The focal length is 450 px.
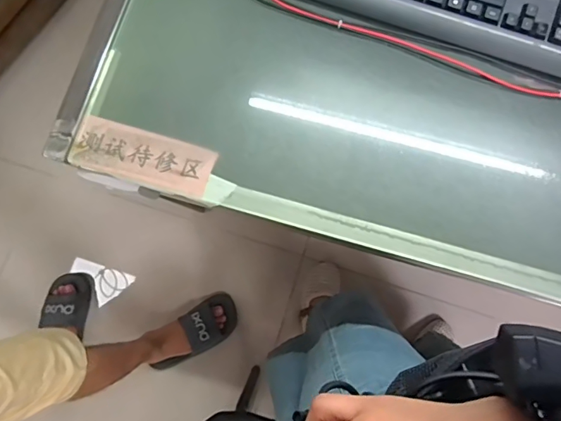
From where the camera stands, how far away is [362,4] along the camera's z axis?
0.55 metres

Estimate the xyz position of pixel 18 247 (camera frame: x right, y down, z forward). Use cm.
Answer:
(-75.9, 9.9, 137.5)

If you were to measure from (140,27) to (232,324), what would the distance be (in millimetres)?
852

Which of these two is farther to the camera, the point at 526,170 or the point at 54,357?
the point at 54,357

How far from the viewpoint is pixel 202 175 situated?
561 millimetres

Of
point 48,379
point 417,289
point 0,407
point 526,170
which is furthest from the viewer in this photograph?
point 417,289

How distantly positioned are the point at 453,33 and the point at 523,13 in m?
0.09

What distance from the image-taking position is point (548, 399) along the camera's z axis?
223 mm

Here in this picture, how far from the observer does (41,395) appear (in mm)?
792

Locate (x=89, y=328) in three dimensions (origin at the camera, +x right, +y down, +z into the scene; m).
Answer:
(-0.500, 0.305, 1.260)

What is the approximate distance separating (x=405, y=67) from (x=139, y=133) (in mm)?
353

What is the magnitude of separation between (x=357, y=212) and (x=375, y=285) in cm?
75.4

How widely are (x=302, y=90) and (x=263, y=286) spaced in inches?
32.32

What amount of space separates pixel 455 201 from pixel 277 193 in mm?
218

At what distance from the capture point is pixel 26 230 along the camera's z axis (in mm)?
1389

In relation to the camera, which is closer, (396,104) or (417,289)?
(396,104)

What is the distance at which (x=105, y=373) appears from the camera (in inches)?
37.04

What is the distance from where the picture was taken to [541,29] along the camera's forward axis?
51.3 cm

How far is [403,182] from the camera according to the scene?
53.8 centimetres

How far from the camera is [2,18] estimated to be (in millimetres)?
1158

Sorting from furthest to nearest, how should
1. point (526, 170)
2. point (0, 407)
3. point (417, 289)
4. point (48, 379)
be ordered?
point (417, 289) → point (48, 379) → point (0, 407) → point (526, 170)

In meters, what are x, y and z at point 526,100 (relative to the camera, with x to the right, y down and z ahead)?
(0.312, -0.139, 0.535)

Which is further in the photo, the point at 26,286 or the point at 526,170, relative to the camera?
the point at 26,286
